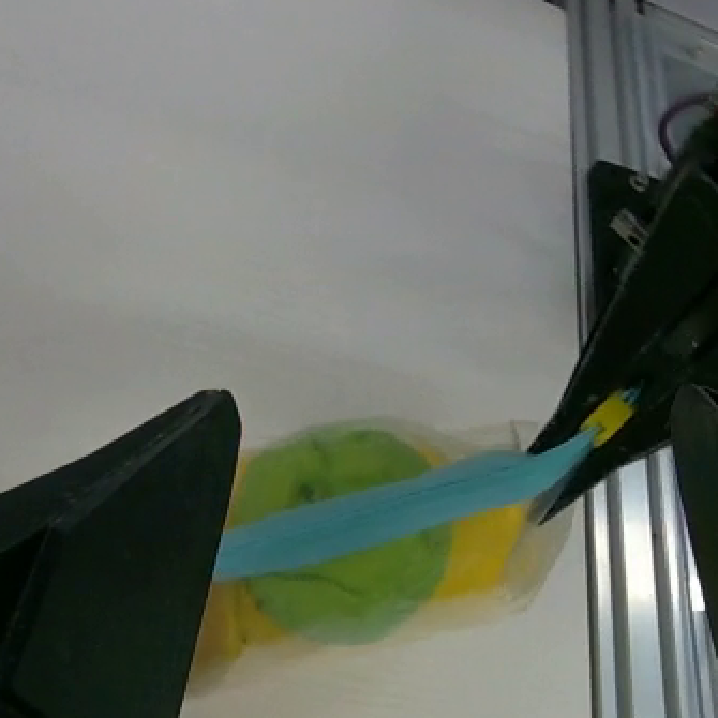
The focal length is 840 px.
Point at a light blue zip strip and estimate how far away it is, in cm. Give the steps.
Pixel: (303, 536)
Opposite edges: (397, 482), (411, 531)
Size in pixels = √((411 − 397)² + (531 − 482)²) = 51 px
True size ≈ 1.4 cm
Depth = focal length × true size ÷ size in pixels = 840 × 1.4 ÷ 51 = 23.1 cm
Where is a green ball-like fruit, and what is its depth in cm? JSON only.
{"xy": [346, 601], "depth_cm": 23.7}
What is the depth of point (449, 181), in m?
0.544
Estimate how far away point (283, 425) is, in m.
0.418
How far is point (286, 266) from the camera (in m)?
0.461
